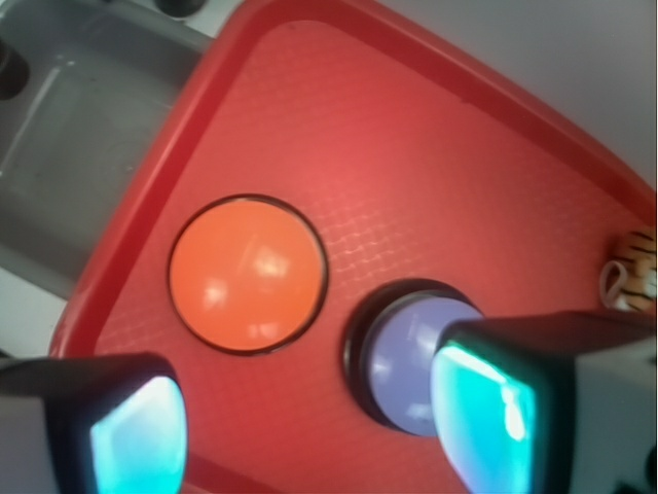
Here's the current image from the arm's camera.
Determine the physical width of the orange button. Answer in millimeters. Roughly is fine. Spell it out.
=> seventy-three millimetres
